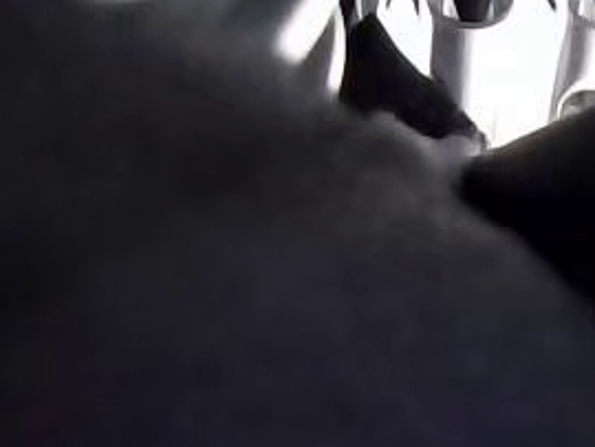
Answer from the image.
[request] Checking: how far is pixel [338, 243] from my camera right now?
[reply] Looks like 0.079 m.
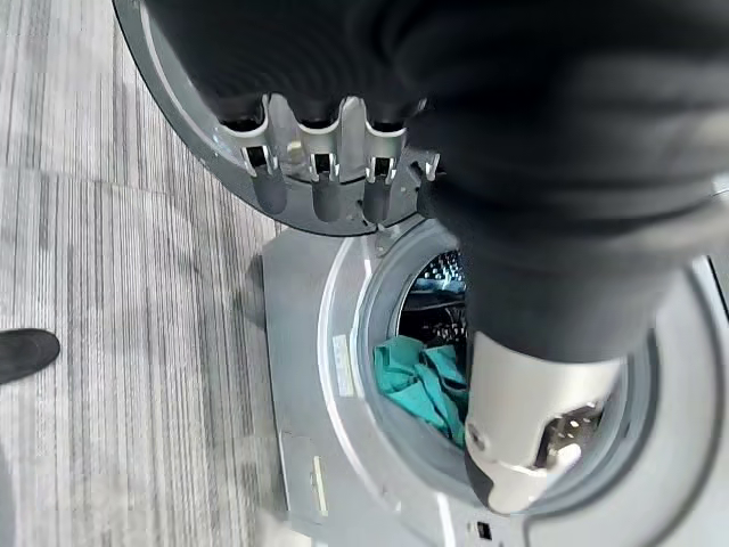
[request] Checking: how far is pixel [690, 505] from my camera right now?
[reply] Looks like 0.271 m.
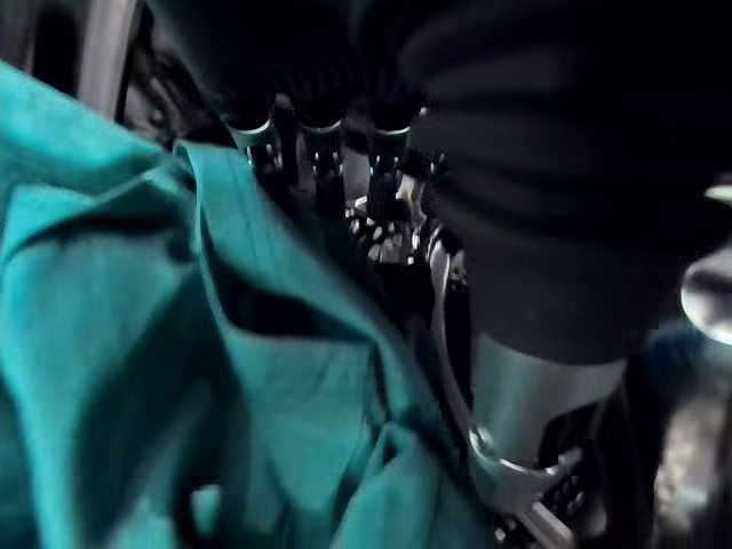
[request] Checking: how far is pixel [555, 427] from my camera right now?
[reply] Looks like 0.078 m.
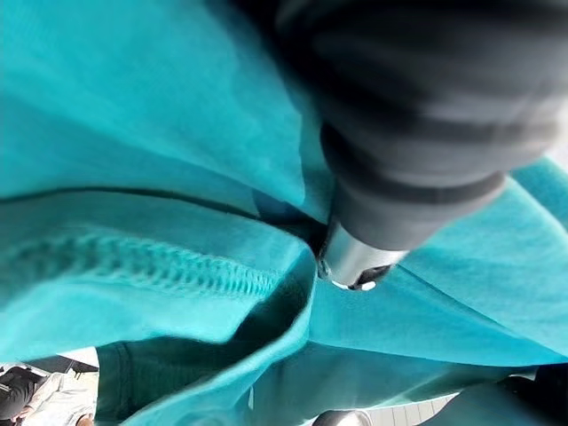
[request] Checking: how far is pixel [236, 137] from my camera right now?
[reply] Looks like 0.089 m.
